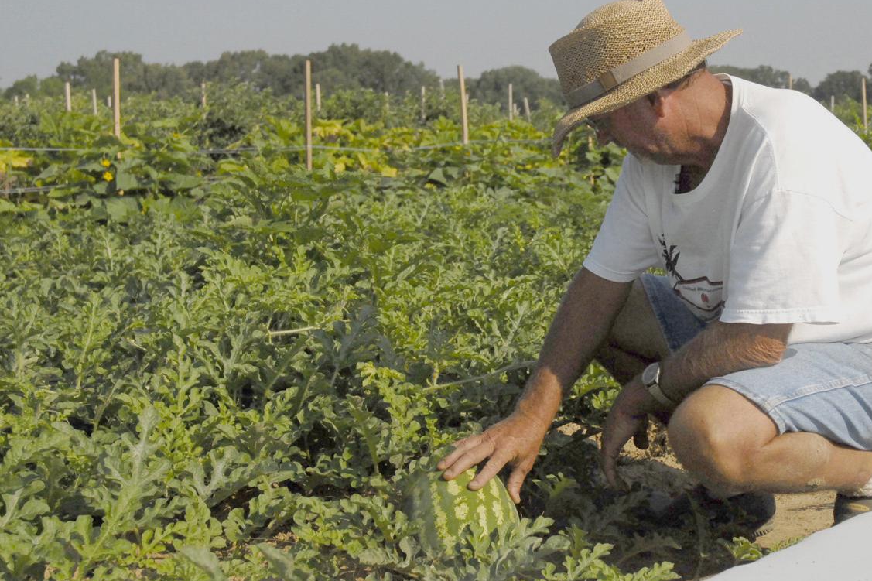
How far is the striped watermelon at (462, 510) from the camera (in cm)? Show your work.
Opposite edges: (405, 510), (516, 510)
True size ≈ 29.0 cm
Size in pixels = 516 − 405 = 111 px
Focal length ≈ 1050 px
Distance from the camera = focal length × true size / size in pixels = 1050 × 29.0 / 111 = 274.3 cm
